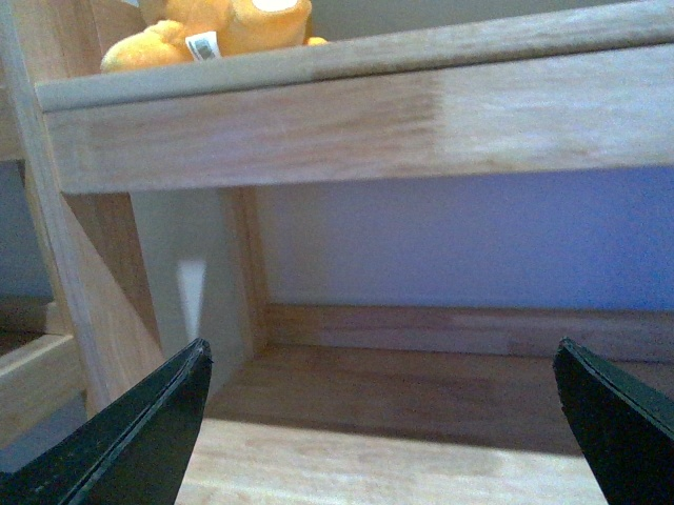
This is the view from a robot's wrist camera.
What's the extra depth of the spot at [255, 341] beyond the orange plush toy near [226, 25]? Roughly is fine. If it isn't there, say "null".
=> I'd say 35 centimetres.
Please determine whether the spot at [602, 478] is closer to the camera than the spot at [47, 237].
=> Yep
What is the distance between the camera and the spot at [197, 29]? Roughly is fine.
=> That's 27 centimetres.
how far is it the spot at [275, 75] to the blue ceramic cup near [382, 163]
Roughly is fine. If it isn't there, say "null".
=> null
